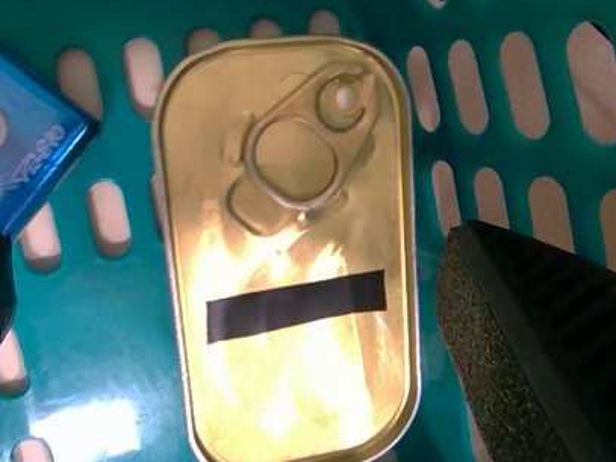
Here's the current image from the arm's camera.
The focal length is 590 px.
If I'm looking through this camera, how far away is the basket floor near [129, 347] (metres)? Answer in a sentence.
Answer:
Seen from the camera, the basket floor near [129, 347] lies at a depth of 0.179 metres.
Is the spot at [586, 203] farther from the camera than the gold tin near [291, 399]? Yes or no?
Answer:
no
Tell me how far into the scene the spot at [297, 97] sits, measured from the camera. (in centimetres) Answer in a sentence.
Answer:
Looking through the camera, the spot at [297, 97] is about 12.5 centimetres away.
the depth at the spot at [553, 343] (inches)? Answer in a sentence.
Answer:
The camera is separated from the spot at [553, 343] by 3.3 inches.
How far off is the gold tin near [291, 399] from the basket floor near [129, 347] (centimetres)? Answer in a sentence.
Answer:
In the real scene, the basket floor near [129, 347] and the gold tin near [291, 399] are separated by 6.3 centimetres, point to point.
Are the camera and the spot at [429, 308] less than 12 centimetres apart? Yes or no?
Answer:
no
